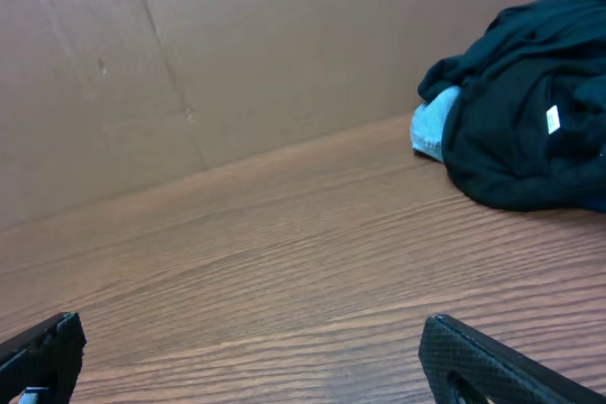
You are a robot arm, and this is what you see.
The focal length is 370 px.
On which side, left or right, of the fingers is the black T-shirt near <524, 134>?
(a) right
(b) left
a
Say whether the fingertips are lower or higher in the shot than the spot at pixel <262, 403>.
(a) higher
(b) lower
a
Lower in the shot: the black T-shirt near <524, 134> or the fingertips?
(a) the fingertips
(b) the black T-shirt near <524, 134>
a
